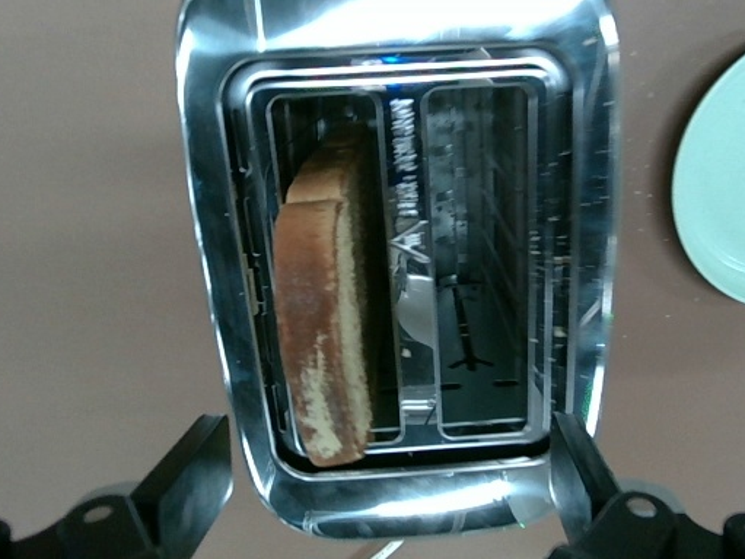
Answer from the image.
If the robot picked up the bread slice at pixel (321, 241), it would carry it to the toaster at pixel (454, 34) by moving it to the right in the frame.
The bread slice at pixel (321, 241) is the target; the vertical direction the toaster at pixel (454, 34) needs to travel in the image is down.
